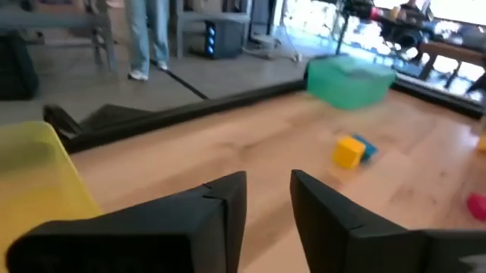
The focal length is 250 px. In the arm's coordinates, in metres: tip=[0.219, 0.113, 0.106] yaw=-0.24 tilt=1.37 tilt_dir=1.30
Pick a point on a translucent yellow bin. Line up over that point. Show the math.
Translucent yellow bin: at (44, 196)
Spot straight below the gripper: below the picture
Gap right in the picture ≈ -0.186 m
Gap up in the picture ≈ 0.085 m
Picture right, in the arm's axes = (cos(yaw), sin(yaw)) = (cos(-0.24), sin(-0.24)) = (0.971, -0.238)
Picture up, in the arm's axes = (-sin(yaw), cos(yaw)) = (0.238, 0.971)
Move = gap right × picture right + gap up × picture up = -0.186 × (0.971, -0.238) + 0.085 × (0.238, 0.971) = (-0.160, 0.127) m
Goal = tip + move = (0.219, 0.113) + (-0.160, 0.127) = (0.059, 0.240) m
Length of the move = √((-0.160)² + 0.127²) = 0.204 m
Lined up before moving (within 0.02 m)? 0.204 ≥ 0.02, so no
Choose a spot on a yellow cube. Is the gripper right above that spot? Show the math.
Yellow cube: at (350, 149)
Spot straight below the gripper: below the picture
Gap right in the picture ≈ 0.141 m
Gap up in the picture ≈ 0.184 m
Picture right, in the arm's axes = (cos(yaw), sin(yaw)) = (cos(-0.24), sin(-0.24)) = (0.971, -0.238)
Picture up, in the arm's axes = (-sin(yaw), cos(yaw)) = (0.238, 0.971)
Move = gap right × picture right + gap up × picture up = 0.141 × (0.971, -0.238) + 0.184 × (0.238, 0.971) = (0.181, 0.145) m
Goal = tip + move = (0.219, 0.113) + (0.181, 0.145) = (0.400, 0.258) m
Length of the move = √(0.181² + 0.145²) = 0.232 m
Lined up (within 0.02 m)? 0.232 ≥ 0.02, so no
